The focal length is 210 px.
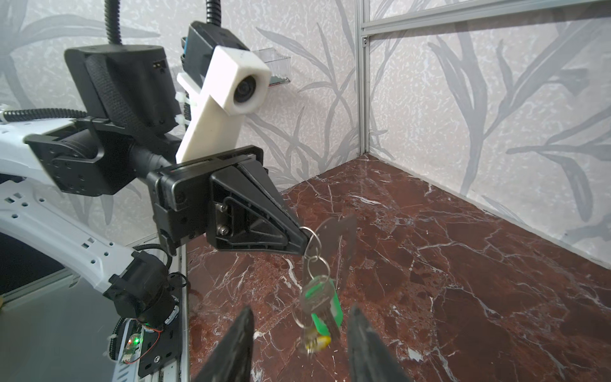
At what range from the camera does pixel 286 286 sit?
462mm

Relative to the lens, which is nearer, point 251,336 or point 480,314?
point 251,336

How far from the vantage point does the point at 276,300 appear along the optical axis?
442mm

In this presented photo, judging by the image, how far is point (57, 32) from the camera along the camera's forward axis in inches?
17.65

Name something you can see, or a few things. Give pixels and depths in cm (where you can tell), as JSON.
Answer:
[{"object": "yellow tag", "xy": [318, 342]}, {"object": "wire ring", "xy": [314, 246]}, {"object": "keyring", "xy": [318, 297]}, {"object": "desk", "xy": [463, 264], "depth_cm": 42.7}, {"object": "green tag", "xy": [336, 313]}]

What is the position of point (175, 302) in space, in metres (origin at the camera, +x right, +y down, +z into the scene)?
(-0.263, 0.222, 0.465)

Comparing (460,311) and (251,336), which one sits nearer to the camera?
(251,336)

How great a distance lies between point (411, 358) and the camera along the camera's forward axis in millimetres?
326

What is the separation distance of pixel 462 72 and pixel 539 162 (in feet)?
0.785

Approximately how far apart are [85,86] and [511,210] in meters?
0.762

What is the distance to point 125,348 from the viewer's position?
415mm

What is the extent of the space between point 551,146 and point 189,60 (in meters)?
0.623

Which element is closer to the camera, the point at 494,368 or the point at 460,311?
the point at 494,368

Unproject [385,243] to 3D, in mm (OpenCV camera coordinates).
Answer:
(204, 111, 501)

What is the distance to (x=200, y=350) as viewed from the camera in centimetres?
39.4

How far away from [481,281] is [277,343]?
388 mm

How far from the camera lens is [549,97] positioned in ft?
1.297

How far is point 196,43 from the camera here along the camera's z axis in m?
0.127
